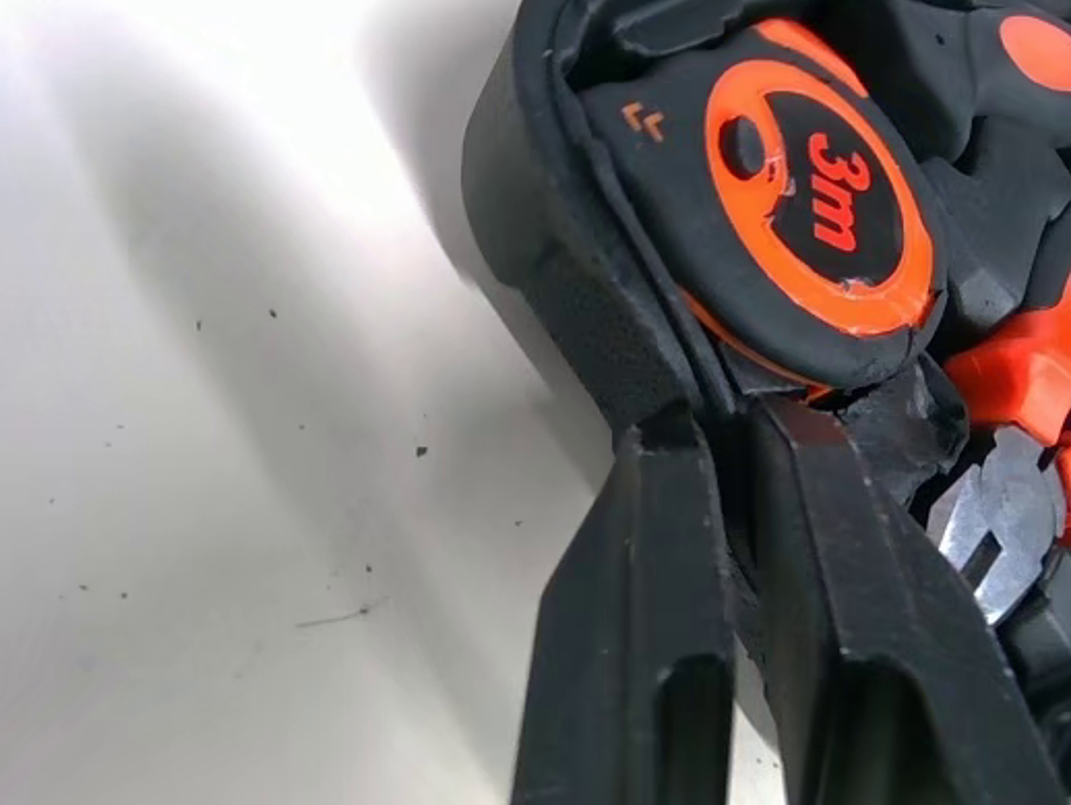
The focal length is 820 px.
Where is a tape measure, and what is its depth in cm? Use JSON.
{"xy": [784, 203], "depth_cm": 10.9}
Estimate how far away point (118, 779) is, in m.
0.09
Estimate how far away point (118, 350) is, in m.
0.10
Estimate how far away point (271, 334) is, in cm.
10.6
